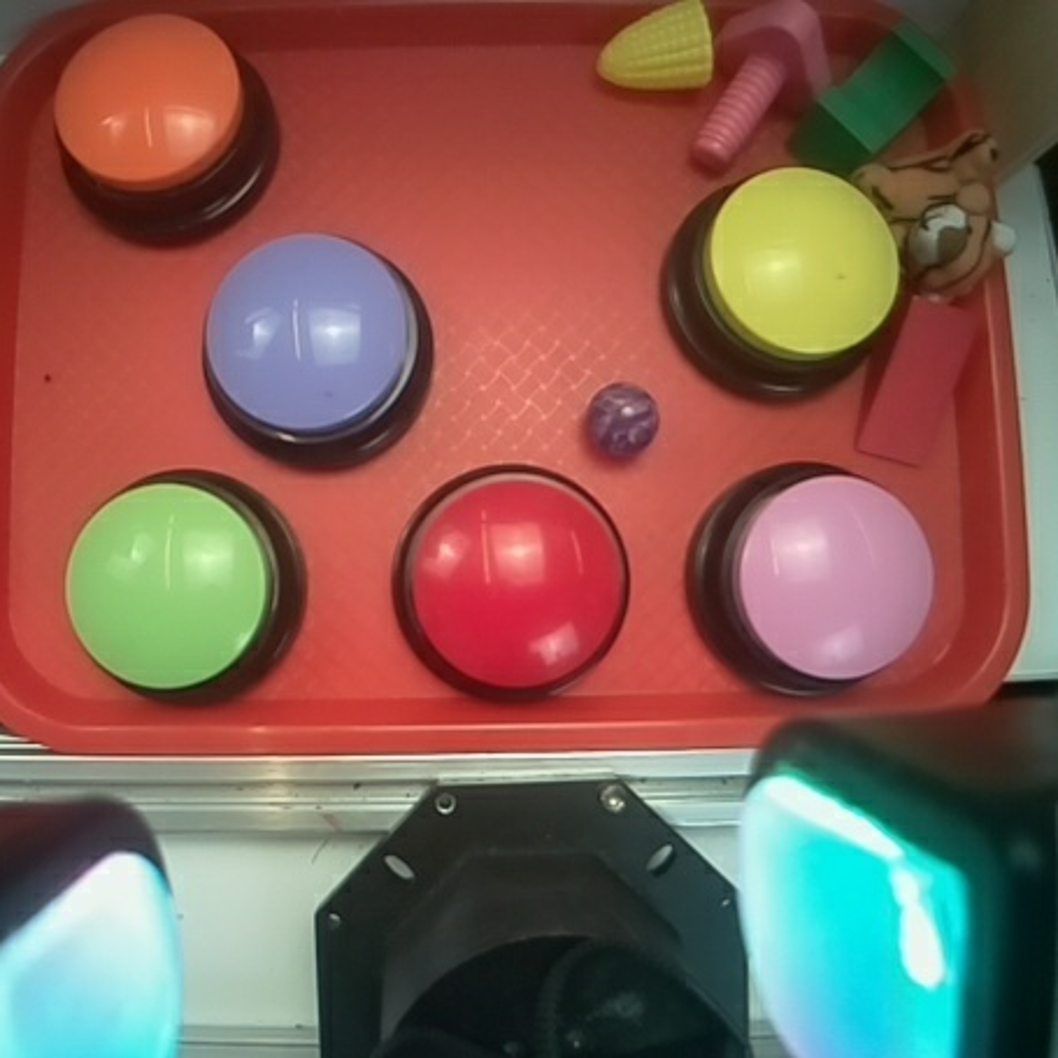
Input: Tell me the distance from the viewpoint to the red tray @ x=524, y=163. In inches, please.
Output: 11.9
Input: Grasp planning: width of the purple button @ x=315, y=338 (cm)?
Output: 7.4
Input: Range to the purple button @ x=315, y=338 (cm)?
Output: 26.1
